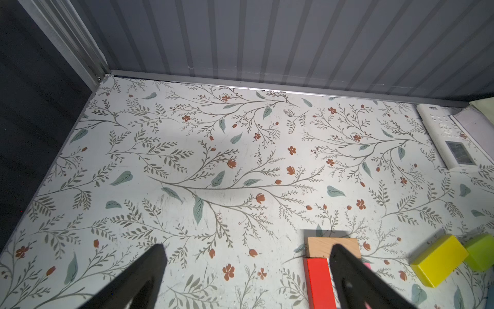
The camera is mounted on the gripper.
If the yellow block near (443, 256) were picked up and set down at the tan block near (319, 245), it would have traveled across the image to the left.
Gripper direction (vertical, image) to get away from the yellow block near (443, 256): up.
